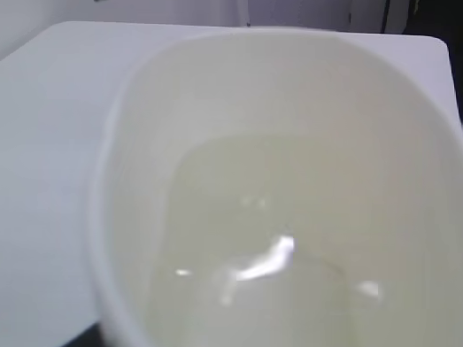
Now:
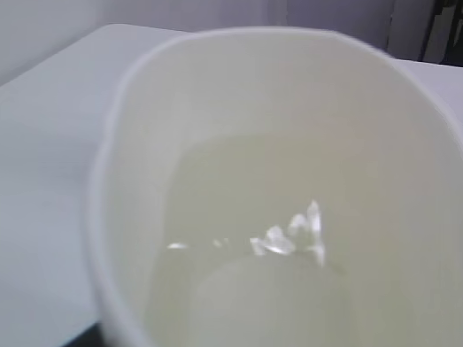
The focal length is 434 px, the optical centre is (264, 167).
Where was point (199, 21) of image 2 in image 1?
[155, 12]
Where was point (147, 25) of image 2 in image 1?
[100, 20]
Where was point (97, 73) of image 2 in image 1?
[49, 74]
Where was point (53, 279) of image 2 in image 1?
[17, 288]
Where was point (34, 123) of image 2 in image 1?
out of view
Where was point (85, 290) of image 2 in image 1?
[50, 296]
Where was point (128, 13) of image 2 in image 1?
[78, 10]
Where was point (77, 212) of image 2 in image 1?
[37, 218]
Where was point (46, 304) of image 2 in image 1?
[11, 313]
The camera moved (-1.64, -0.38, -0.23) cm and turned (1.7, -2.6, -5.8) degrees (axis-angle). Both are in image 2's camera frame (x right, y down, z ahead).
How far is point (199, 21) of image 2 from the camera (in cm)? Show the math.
Same point in image 1: (155, 12)
Lens distortion: small
With the camera's turn undone = (155, 12) rotated by (-1.7, 2.6, 5.8) degrees = (192, 19)
Parallax in x = 192 - 199 = -7 px, too small to triangulate
Estimated depth ≈ 108.9 cm
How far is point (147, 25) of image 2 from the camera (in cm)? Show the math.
Same point in image 1: (100, 20)
Lens distortion: small
With the camera's turn undone = (100, 20) rotated by (-1.7, 2.6, 5.8) degrees = (138, 22)
Parallax in x = 138 - 147 = -9 px, too small to triangulate
Estimated depth ≈ 87.7 cm
